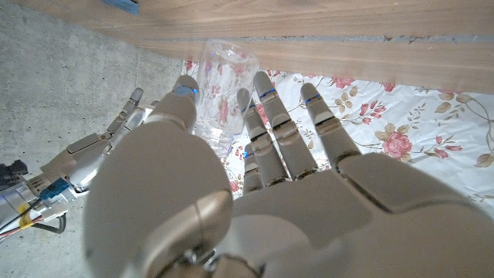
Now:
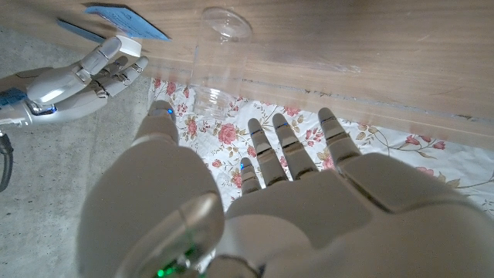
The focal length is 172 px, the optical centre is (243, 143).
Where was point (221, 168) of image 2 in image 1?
hidden
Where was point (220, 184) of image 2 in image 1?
hidden
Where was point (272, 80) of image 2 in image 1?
[335, 27]
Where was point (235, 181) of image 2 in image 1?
hidden
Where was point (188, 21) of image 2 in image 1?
out of view
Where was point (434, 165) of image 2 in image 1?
out of view
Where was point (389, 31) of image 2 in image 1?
out of view
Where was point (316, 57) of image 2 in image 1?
out of view
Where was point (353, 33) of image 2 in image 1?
out of view
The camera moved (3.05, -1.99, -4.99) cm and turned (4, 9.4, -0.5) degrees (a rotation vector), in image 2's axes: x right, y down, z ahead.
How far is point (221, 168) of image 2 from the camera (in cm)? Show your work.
In image 1: hidden, so can't triangulate
Estimated depth ≈ 71.9 cm
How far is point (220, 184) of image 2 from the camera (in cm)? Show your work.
In image 1: hidden, so can't triangulate
Estimated depth ≈ 72.4 cm
